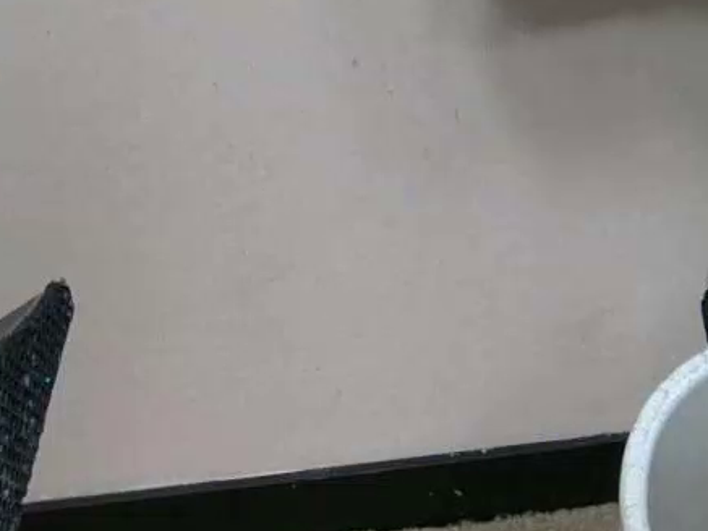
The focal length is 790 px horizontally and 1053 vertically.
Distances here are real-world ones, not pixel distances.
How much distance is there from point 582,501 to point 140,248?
0.429m

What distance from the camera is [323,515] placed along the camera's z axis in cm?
72.7

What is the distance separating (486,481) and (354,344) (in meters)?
0.159

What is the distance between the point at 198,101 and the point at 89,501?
0.304 meters

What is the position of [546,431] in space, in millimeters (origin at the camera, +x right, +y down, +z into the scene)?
(172, 111, 718)

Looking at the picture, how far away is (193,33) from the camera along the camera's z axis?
0.593 meters

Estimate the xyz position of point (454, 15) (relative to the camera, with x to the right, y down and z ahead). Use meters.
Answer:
(0.076, -0.142, 0.597)

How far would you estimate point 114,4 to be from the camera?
0.583m

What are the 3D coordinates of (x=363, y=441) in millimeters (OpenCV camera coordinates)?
(8, 118, 713)

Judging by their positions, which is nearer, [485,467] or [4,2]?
[4,2]

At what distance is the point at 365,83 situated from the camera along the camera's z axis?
610mm

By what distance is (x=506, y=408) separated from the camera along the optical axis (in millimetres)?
709

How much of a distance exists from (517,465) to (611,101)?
10.11 inches

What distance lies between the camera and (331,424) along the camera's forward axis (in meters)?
0.705

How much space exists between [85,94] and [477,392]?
0.380 m

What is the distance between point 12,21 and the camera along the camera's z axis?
58.4 cm

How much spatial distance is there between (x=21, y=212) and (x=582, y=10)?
0.459 m

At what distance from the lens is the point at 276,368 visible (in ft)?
2.247

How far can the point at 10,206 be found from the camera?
0.629m
